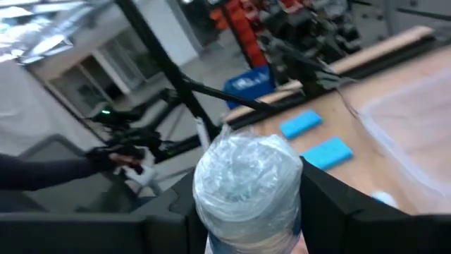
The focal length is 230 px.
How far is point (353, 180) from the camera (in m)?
0.431
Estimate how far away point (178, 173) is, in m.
2.528
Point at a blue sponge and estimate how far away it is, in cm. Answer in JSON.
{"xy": [307, 120], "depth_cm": 62.5}
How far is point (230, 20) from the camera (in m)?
2.572
